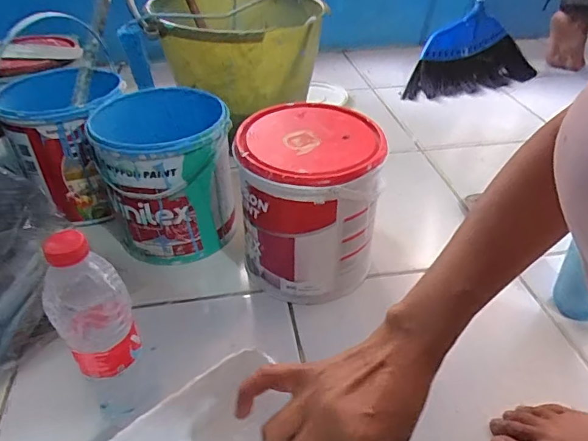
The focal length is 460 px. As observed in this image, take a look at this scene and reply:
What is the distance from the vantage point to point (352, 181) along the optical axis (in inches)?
19.50

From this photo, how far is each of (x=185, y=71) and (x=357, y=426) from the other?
68.5 centimetres

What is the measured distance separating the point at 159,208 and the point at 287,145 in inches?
7.51

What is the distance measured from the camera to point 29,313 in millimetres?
537

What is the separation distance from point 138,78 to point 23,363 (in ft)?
1.532

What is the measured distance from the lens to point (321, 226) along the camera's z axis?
0.526 metres

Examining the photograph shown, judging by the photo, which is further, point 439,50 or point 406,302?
point 439,50

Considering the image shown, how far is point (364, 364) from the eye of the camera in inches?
12.19

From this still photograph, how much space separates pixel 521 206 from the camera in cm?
35.6

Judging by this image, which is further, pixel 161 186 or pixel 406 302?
pixel 161 186

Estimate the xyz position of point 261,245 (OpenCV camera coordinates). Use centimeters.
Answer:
(-4.0, 3.1, 57.1)

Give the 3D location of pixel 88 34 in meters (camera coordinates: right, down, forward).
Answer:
(-0.324, -0.293, 0.732)

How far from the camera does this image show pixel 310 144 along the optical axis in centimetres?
54.0

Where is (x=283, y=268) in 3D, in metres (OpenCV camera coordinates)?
(-0.012, 0.059, 0.573)

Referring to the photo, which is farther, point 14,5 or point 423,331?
point 14,5

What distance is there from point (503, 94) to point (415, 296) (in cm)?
100.0

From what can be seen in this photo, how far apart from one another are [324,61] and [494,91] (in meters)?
0.445

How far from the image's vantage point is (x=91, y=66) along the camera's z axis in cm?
74.5

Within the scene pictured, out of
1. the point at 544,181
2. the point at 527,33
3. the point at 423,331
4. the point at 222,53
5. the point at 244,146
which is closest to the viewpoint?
the point at 423,331

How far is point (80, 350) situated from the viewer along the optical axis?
39.7 centimetres

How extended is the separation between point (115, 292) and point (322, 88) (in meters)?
0.880

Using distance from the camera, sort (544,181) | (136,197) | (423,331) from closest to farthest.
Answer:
(423,331) → (544,181) → (136,197)

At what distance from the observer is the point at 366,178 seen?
506 millimetres
